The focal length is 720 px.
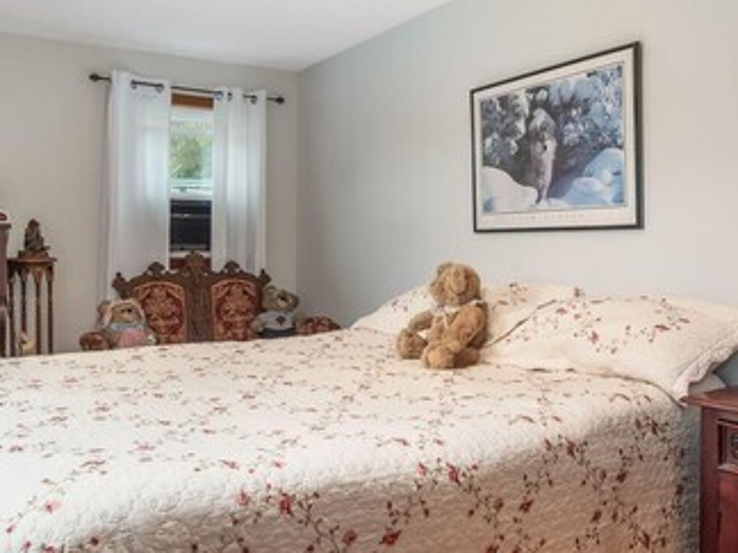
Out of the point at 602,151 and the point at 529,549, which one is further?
the point at 602,151

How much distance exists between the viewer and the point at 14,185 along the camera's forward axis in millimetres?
4004

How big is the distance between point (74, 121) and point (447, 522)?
355 centimetres

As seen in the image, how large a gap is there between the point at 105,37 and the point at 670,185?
3148mm

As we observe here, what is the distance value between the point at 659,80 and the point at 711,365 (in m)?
1.05

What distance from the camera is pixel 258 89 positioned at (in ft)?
15.4

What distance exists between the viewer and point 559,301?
2695 mm

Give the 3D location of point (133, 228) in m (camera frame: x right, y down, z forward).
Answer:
(-1.42, -0.29, 4.26)

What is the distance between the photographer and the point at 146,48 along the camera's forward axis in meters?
4.27

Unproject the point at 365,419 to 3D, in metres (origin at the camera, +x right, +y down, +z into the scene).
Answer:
(-0.01, 0.35, 1.77)

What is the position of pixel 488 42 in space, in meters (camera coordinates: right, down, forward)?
(0.55, -1.08, 3.30)

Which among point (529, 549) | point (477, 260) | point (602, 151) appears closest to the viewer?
point (529, 549)

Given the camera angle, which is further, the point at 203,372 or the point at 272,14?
the point at 272,14

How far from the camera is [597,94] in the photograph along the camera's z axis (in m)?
2.80

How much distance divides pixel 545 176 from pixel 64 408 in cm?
208

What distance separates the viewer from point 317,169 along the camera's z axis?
184 inches

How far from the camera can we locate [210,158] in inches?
179

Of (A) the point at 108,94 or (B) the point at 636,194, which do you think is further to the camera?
(A) the point at 108,94

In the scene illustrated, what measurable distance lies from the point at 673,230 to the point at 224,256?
2.77 meters

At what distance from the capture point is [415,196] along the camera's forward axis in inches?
150

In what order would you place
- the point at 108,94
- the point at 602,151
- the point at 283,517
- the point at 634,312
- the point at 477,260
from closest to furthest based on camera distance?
the point at 283,517, the point at 634,312, the point at 602,151, the point at 477,260, the point at 108,94

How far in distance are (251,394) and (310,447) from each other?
569 mm

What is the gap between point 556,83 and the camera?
2.95 metres
